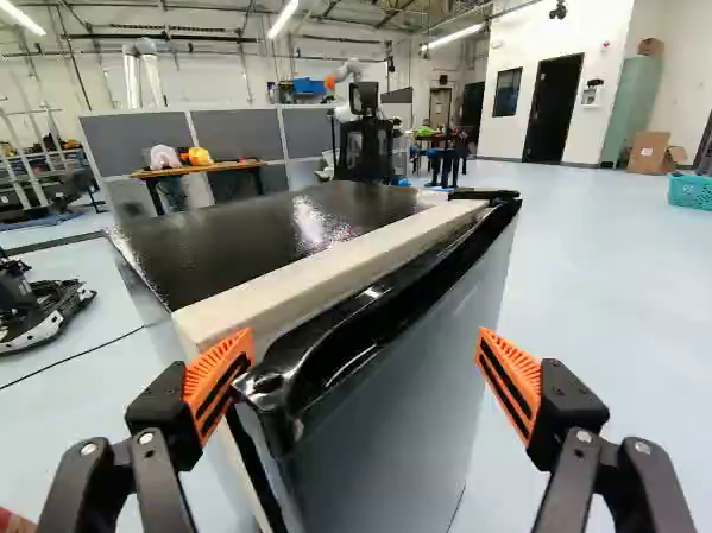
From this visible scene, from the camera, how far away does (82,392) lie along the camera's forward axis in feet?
3.764

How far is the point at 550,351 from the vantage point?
1.217m

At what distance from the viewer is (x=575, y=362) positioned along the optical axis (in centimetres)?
116.0

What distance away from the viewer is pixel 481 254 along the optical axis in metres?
0.320

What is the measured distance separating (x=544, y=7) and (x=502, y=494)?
27.379ft

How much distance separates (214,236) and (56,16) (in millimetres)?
8175

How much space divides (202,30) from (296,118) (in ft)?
17.294

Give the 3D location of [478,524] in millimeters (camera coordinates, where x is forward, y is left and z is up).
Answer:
(676, -304, -642)

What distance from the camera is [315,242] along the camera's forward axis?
29.0 cm

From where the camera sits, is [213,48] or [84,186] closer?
[84,186]

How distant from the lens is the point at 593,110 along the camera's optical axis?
208.20 inches

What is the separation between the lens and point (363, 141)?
1.829 metres

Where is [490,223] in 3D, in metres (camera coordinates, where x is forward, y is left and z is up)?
(0.360, -0.172, 0.055)

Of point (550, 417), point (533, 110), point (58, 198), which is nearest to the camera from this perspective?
point (550, 417)

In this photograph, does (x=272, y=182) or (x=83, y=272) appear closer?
(x=83, y=272)

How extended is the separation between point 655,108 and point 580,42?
1877 mm

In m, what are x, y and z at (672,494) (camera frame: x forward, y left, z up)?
(0.079, -0.098, -0.071)

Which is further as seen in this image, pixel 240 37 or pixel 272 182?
pixel 240 37

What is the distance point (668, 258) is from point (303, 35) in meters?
8.306

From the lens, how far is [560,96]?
5.755 m

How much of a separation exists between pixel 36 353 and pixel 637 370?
9.078 ft

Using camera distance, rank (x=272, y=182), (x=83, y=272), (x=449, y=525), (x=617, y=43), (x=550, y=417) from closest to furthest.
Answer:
(x=550, y=417)
(x=449, y=525)
(x=83, y=272)
(x=272, y=182)
(x=617, y=43)

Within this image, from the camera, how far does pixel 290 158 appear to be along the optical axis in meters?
3.189
